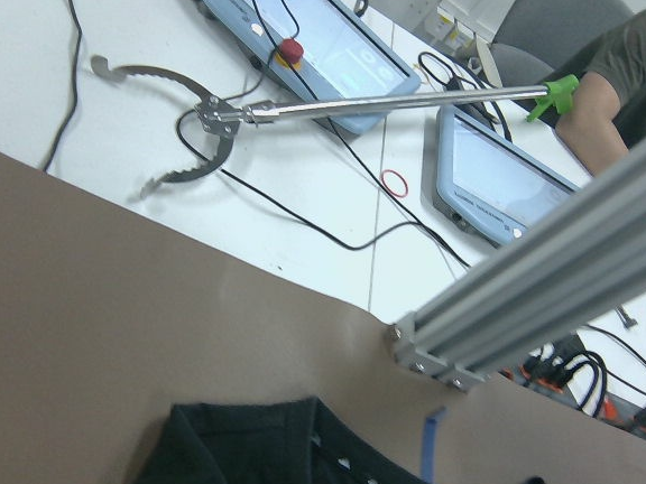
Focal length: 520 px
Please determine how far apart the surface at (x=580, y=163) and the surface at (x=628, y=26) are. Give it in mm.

298 mm

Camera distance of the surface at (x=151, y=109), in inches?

20.7 in

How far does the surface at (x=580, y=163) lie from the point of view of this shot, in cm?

99.8 cm

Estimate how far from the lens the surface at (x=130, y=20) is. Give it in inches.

23.0 in

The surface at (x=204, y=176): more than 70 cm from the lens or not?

no

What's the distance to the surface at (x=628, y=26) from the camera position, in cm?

102.4 cm

